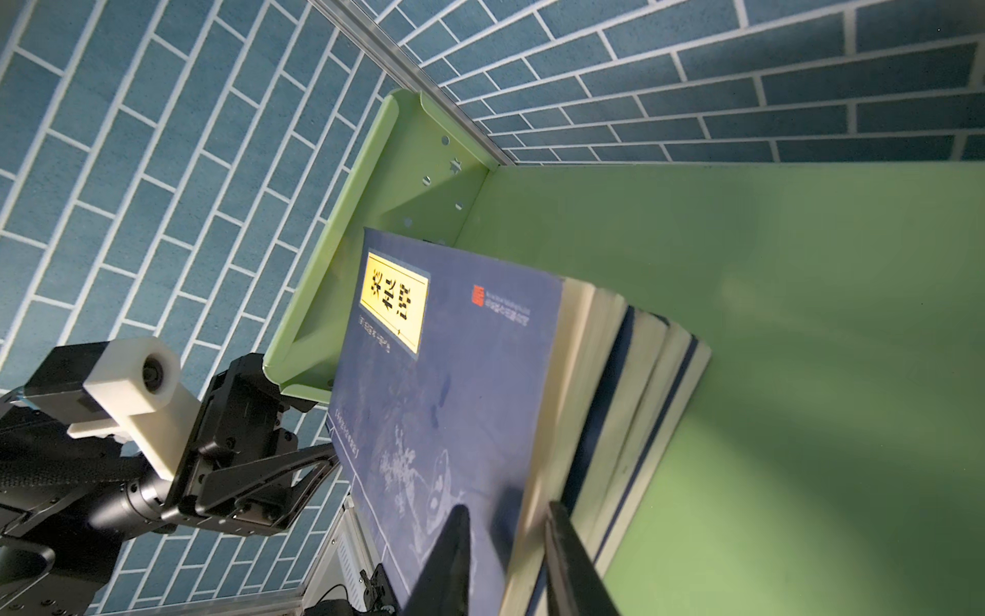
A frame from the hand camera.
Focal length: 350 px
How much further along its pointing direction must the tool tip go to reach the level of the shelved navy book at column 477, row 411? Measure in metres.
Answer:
0.025 m.
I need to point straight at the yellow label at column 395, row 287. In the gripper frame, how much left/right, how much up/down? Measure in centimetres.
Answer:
5.2 cm to the left; 2.1 cm up.
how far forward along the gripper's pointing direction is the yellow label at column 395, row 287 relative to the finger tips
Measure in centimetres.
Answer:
10.7 cm.
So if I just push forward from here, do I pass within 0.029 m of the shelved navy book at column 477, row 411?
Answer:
Yes.
